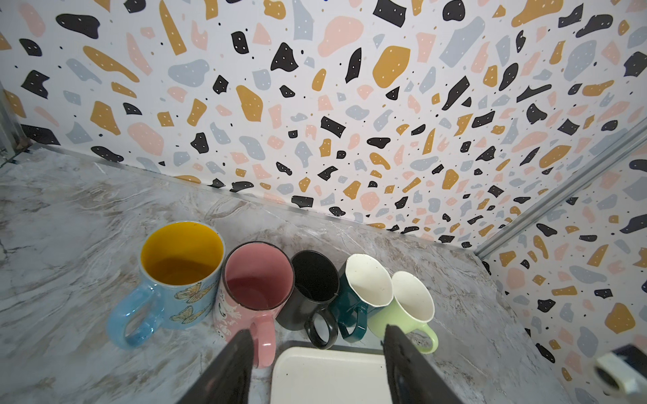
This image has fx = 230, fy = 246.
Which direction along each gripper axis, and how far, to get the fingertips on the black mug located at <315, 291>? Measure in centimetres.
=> Left by 0.3 cm, down by 19.5 cm, forward by 22.7 cm
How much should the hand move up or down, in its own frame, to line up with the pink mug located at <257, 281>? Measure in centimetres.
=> Down by 15.6 cm
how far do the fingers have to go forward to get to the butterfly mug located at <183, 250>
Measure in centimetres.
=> 18.6 cm
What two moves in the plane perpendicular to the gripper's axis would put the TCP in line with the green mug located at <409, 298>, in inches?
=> Right by 6.6 in, down by 8.8 in
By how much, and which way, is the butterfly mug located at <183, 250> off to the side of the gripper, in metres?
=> Left by 0.175 m
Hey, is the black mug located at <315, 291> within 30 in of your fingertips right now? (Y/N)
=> Y
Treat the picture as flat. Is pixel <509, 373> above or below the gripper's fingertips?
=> Below
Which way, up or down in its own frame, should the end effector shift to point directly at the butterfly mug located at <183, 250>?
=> Down
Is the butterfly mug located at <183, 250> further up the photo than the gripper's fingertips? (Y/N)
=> Y
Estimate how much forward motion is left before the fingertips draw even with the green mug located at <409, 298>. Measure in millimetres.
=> 237 mm
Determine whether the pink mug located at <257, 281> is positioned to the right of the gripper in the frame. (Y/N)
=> N
